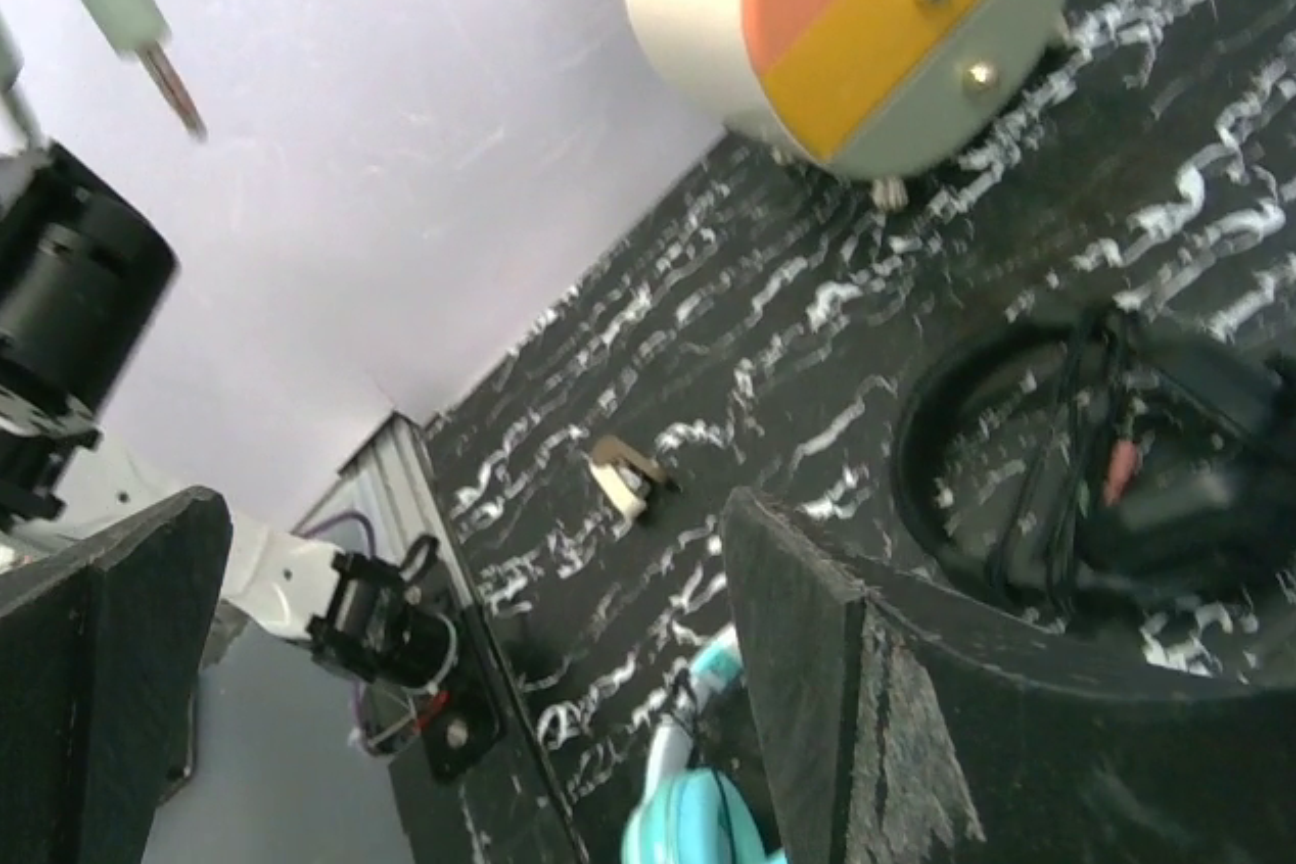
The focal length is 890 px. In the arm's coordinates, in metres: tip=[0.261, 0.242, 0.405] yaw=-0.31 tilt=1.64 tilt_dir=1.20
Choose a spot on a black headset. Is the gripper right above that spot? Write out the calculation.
Black headset: pixel (1205, 525)
Where the gripper would land: below the picture
Error right in the picture: about 0.111 m
Error up in the picture: about 0.121 m
Picture right, in the arm's axes = (cos(yaw), sin(yaw)) = (cos(-0.31), sin(-0.31)) = (0.952, -0.305)
Picture up, in the arm's axes = (-sin(yaw), cos(yaw)) = (0.305, 0.952)
Move = error right * picture right + error up * picture up = 0.111 * (0.952, -0.305) + 0.121 * (0.305, 0.952) = (0.143, 0.081) m
Target = tip + move = (0.261, 0.242) + (0.143, 0.081) = (0.404, 0.323) m
Distance to move = sqrt(0.143^2 + 0.081^2) = 0.164 m
Lined up (within 0.02 m)? 0.164 >= 0.02, so no
